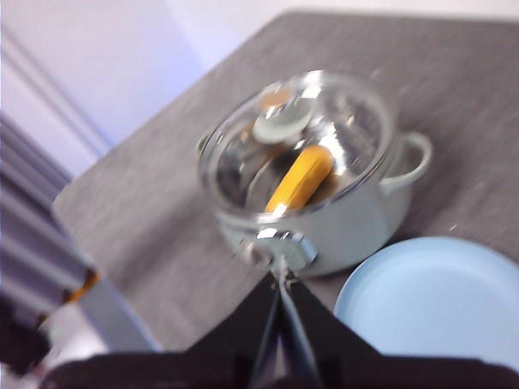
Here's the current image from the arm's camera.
The steamer at (317,184) right of the gripper? True or false? -> True
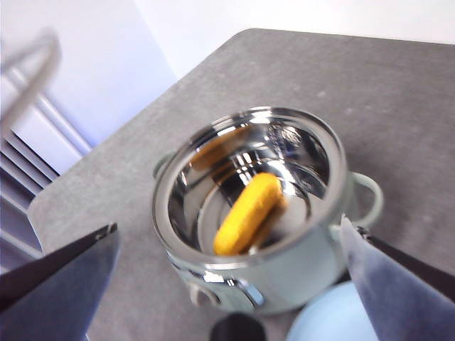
The steamer at (285,278) right of the gripper? True or false? -> True
